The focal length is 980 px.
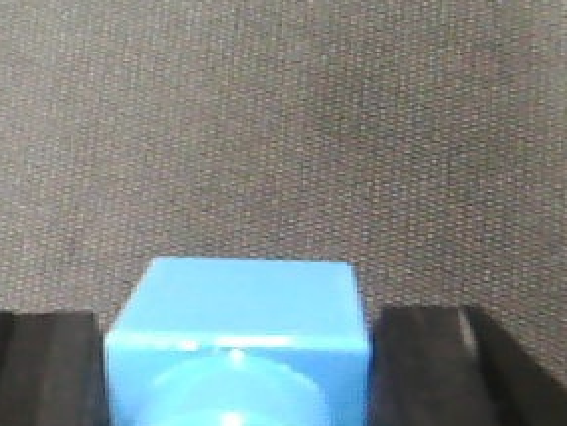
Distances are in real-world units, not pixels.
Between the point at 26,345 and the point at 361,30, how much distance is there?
0.184 meters

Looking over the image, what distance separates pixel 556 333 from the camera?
25.6cm

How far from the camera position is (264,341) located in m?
0.100

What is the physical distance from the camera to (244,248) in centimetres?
26.3

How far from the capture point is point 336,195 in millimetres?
263

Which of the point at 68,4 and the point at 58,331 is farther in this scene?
the point at 68,4

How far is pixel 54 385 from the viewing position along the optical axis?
0.095 m

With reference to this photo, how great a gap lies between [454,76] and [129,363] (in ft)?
0.596

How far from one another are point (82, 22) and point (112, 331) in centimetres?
18.6

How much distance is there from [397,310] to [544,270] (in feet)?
0.526

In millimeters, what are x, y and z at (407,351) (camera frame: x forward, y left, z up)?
(101, -12, -14)

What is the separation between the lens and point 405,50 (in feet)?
0.873

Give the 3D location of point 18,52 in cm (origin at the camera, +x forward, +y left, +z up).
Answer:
(27.4, 7.5, 4.5)

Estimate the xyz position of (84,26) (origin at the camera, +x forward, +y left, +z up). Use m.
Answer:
(0.273, 0.056, 0.052)

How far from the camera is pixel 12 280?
0.871ft

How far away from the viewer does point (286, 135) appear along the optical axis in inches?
10.45

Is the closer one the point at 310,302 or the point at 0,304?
the point at 310,302

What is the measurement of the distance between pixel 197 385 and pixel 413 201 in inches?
6.73

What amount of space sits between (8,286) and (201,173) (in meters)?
0.060

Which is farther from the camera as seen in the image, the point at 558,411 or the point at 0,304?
the point at 0,304

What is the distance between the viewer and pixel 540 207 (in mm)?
260
